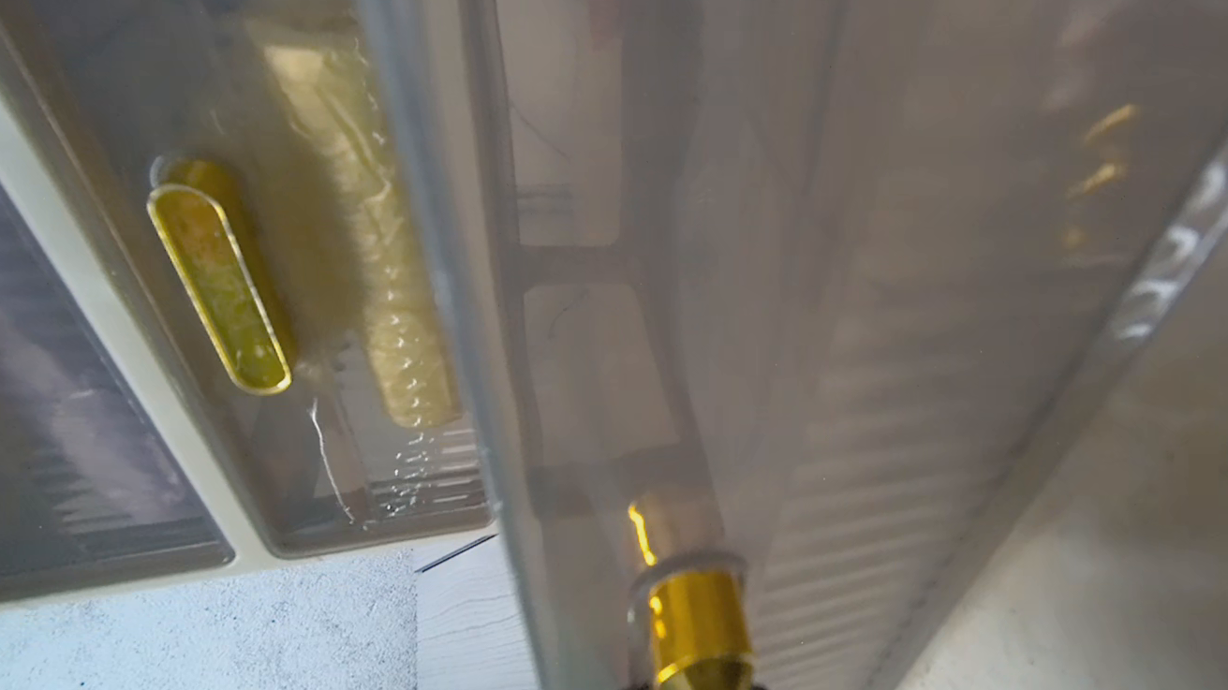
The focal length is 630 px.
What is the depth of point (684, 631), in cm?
8.4
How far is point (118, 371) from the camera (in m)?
0.152
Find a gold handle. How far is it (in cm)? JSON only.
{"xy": [194, 208], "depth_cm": 12.8}
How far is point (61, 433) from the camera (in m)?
0.160
